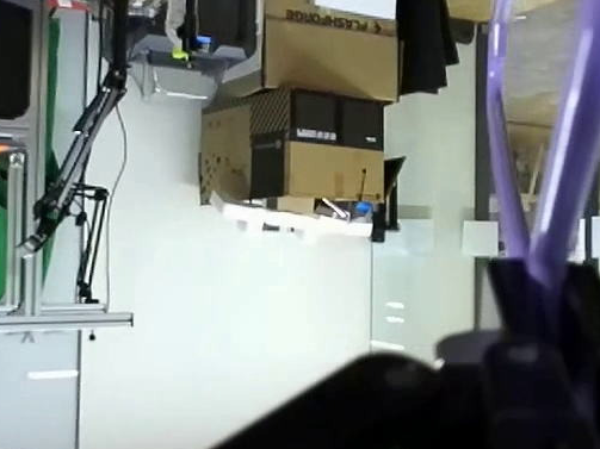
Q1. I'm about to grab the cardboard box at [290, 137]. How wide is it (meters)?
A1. 0.45

